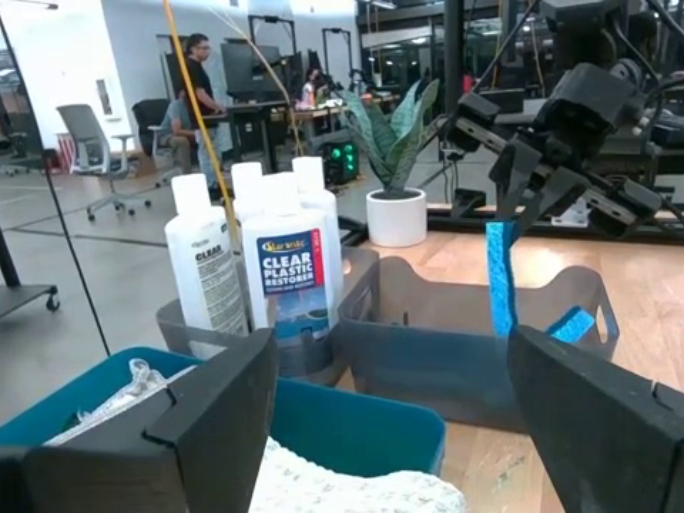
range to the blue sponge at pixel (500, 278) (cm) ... 35
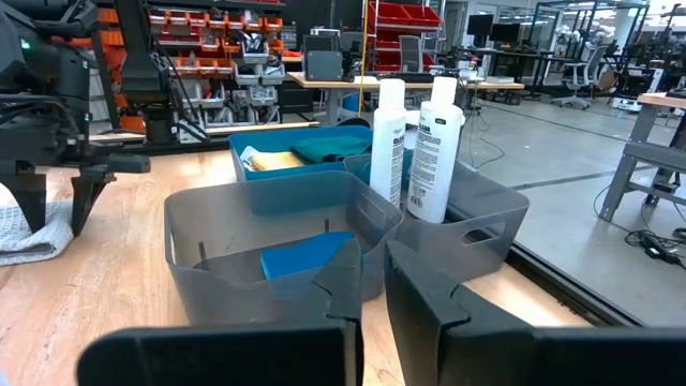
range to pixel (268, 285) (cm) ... 26
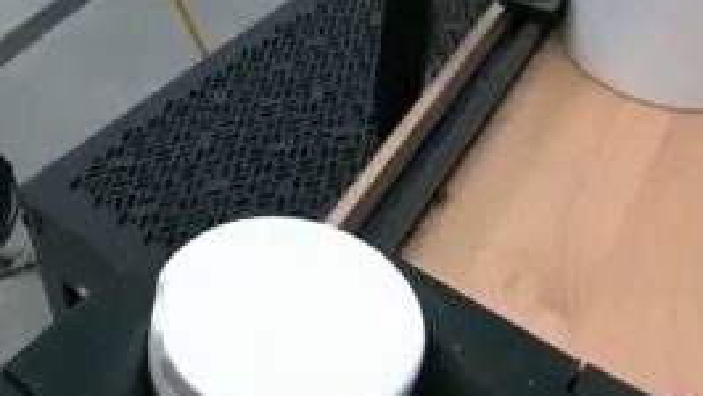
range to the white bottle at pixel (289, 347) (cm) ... 8
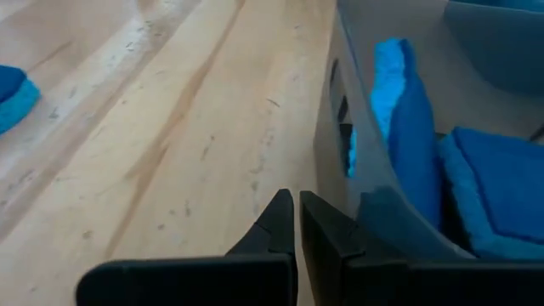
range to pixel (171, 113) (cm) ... 19
